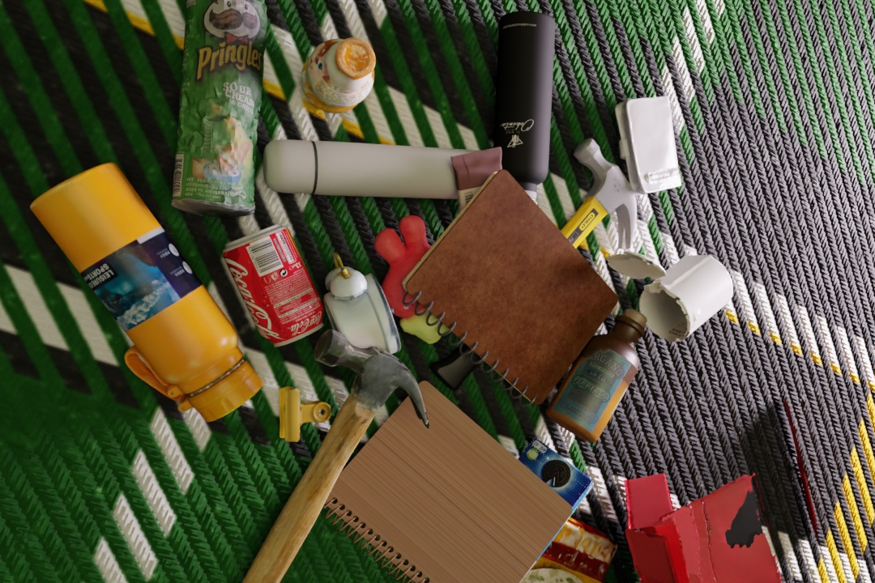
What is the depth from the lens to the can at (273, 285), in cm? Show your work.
Edge pixels: (249, 235), (297, 340)
Physical size parallel to the image plane ≈ 10.9 cm
Size in pixels = √((297 − 249)² + (340 − 235)²) = 115 px
Focal length ≈ 740 px
Depth = focal length × physical size / size in pixels = 740 × 10.9 / 115 = 70.1 cm
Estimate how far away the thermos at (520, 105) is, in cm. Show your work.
Edge pixels: (536, 12), (531, 197)
Physical size parallel to the image plane ≈ 20.2 cm
Size in pixels = √((536 − 531)² + (197 − 12)²) = 185 px
Depth = focal length × physical size / size in pixels = 740 × 20.2 / 185 = 80.8 cm
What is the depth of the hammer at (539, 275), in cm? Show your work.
Edge pixels: (623, 173), (474, 359)
Physical size parallel to the image plane ≈ 27.0 cm
Size in pixels = √((623 − 474)² + (359 − 173)²) = 238 px
Depth = focal length × physical size / size in pixels = 740 × 27.0 / 238 = 83.9 cm
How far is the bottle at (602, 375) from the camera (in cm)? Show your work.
Edge pixels: (640, 312), (568, 430)
Physical size parallel to the image plane ≈ 15.9 cm
Size in pixels = √((640 − 568)² + (430 − 312)²) = 138 px
Depth = focal length × physical size / size in pixels = 740 × 15.9 / 138 = 85.3 cm
